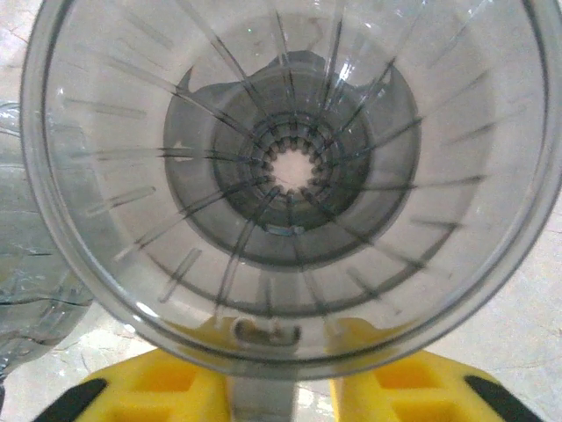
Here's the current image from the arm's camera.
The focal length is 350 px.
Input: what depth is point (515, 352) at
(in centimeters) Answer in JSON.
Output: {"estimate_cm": 13.7}
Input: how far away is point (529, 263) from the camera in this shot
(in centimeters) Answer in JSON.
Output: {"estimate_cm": 13.8}
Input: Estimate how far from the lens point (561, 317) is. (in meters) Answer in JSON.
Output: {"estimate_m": 0.136}
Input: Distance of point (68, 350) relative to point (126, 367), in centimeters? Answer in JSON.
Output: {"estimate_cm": 10.5}
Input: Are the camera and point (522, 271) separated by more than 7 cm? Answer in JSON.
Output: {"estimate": true}
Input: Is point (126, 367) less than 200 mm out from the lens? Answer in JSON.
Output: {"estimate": true}
